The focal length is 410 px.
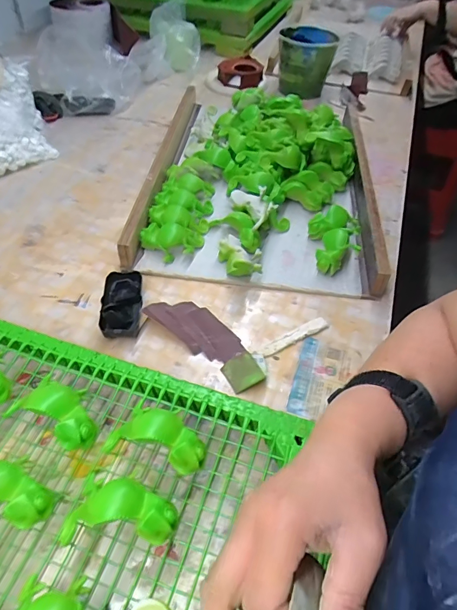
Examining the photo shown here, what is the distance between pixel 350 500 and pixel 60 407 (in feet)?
0.92

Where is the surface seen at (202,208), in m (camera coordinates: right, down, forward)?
(-0.046, -0.168, 0.710)

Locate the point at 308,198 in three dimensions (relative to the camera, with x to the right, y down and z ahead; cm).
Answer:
(14.4, -19.3, 73.7)

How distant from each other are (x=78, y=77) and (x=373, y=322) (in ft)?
2.83

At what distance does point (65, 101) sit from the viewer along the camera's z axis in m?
0.92

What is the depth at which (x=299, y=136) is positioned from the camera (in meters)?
0.75

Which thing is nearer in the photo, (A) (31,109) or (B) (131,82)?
(A) (31,109)

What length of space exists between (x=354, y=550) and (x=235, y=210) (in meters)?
0.55

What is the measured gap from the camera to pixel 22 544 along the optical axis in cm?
36.0

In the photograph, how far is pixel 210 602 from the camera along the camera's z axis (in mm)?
207

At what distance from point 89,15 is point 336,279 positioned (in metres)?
1.07

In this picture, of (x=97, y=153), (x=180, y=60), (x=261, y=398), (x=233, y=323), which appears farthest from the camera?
(x=180, y=60)

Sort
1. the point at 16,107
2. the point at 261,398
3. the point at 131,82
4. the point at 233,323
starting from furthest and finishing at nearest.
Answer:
1. the point at 131,82
2. the point at 16,107
3. the point at 233,323
4. the point at 261,398

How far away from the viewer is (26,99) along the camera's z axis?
0.81m

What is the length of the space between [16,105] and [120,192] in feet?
0.85

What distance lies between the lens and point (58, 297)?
0.60 m

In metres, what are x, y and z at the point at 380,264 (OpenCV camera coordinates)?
(0.224, -0.060, 0.602)

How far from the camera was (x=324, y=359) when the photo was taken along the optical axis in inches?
21.55

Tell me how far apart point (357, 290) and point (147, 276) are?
320 millimetres

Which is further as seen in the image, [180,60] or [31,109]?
[180,60]

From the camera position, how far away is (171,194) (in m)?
0.72

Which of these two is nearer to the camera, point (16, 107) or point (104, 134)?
point (16, 107)
